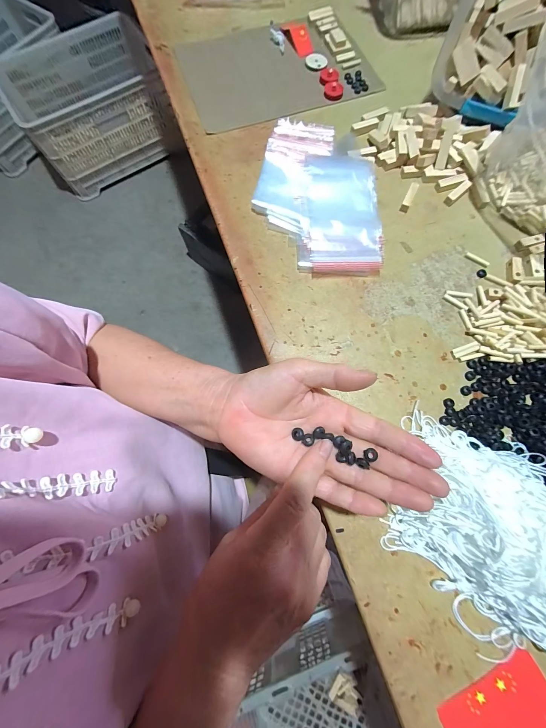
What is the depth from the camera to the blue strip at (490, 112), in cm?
37.3
